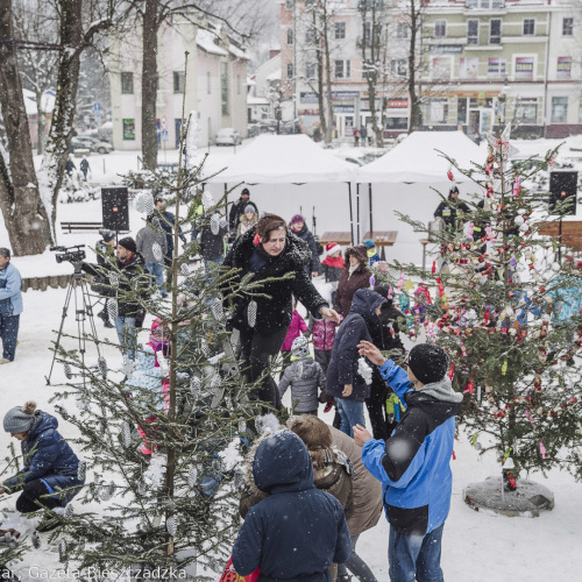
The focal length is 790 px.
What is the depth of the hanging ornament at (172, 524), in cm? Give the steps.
Edges: (173, 515), (173, 537)
Real size ≈ 10.8 cm
Apparent size = 537 − 515 = 22 px
Depth = focal length × real size ÷ apparent size = 790 × 10.8 ÷ 22 = 387.8 cm
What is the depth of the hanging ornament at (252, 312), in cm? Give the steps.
Edges: (252, 300), (250, 327)
Real size ≈ 17.6 cm
Apparent size = √((252 − 250)² + (327 − 300)²) = 27 px
Depth = focal length × real size ÷ apparent size = 790 × 17.6 ÷ 27 = 515.0 cm
